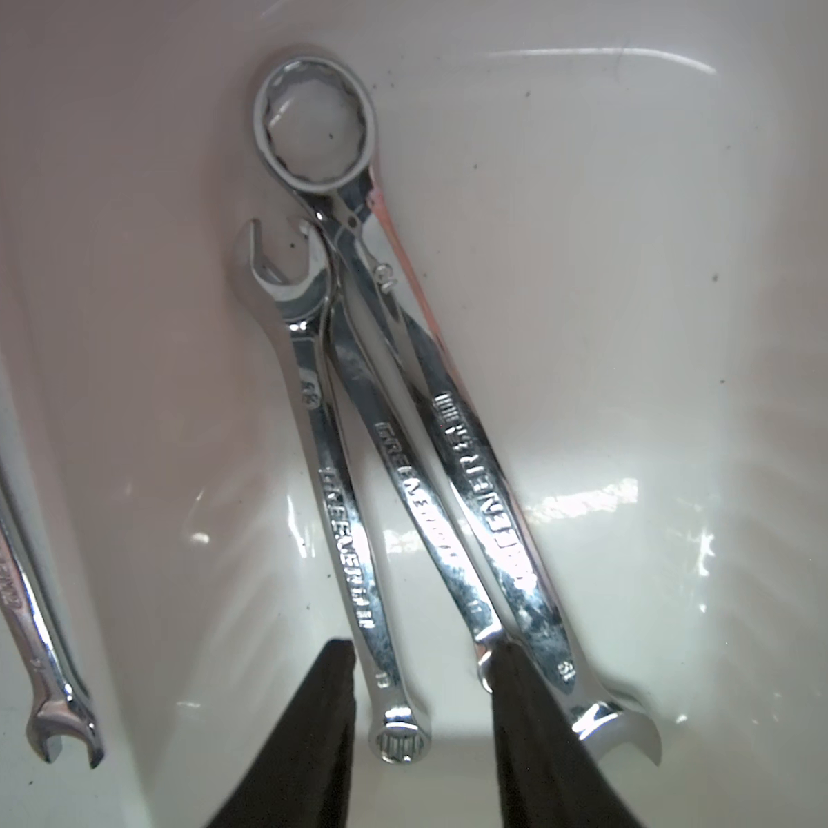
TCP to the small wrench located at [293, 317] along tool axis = 6.1 cm
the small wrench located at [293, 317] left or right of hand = left
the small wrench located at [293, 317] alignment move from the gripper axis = 3.5 cm to the left; 5.2 cm up
